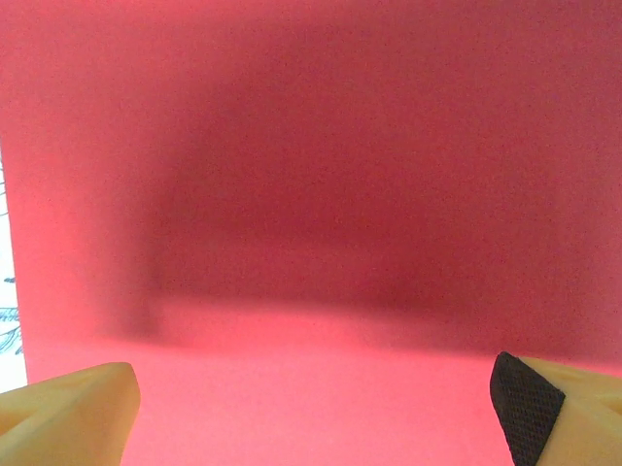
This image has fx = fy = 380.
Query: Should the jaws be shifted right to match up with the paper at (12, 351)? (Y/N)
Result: N
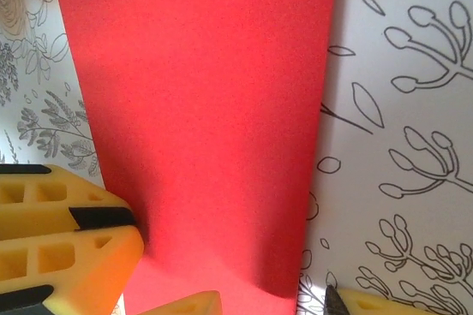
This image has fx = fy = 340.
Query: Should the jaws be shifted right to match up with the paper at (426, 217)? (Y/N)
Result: Y
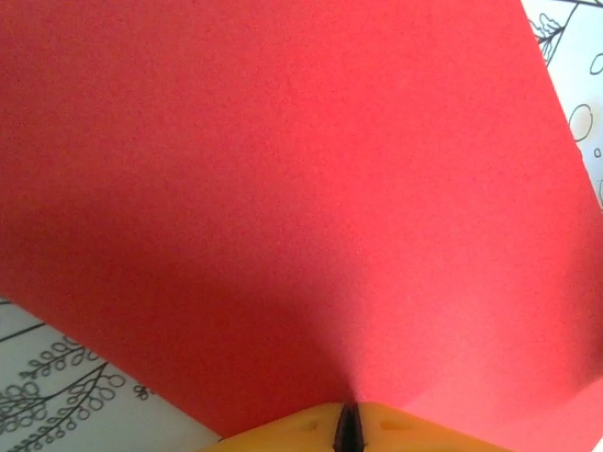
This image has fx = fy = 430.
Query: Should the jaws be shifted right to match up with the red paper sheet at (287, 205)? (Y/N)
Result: N
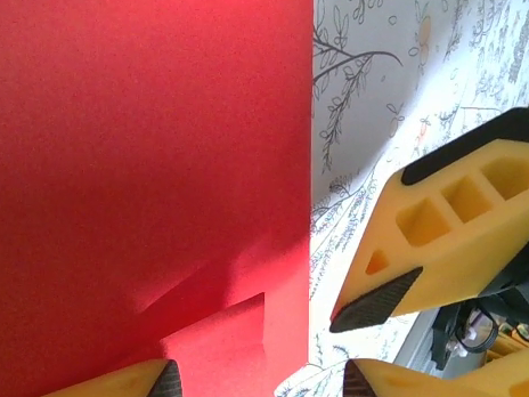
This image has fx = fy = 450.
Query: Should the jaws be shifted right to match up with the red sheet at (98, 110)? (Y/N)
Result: N
